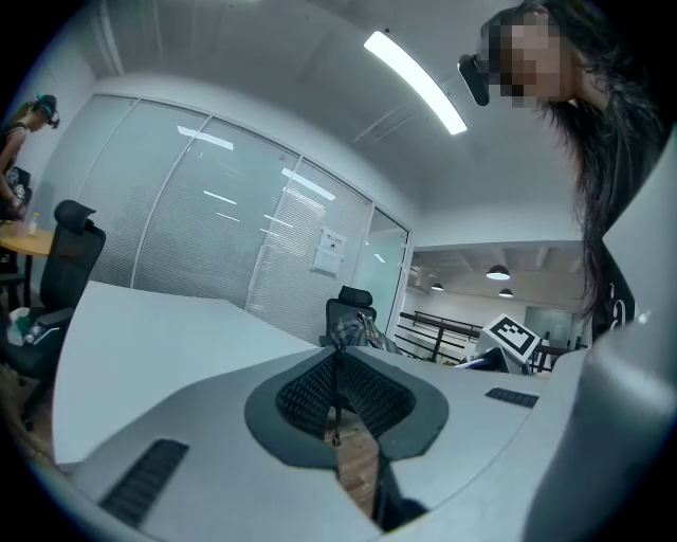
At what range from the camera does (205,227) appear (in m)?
1.07

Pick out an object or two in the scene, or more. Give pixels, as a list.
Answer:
- table (139,338)
- umbrella (354,333)

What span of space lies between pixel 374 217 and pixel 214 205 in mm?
1889

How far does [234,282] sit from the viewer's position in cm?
123.9

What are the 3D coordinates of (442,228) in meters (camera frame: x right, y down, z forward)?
(1.649, -0.668, 2.271)

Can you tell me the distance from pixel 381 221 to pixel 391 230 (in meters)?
0.27

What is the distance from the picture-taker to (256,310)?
1354mm

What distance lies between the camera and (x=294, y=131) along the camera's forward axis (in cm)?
140.9

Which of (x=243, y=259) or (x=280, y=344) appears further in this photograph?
(x=243, y=259)

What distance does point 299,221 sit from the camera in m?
1.54

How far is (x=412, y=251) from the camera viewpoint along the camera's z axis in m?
2.60

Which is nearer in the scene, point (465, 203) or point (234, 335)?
point (234, 335)

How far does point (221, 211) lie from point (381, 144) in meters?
2.46

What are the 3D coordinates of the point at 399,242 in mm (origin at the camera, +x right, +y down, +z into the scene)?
(962, -435, 2491)

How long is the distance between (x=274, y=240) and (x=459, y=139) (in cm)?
316.0

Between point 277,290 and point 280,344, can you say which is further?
point 277,290

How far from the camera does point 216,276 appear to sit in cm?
115.3

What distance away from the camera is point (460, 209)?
207.1 centimetres
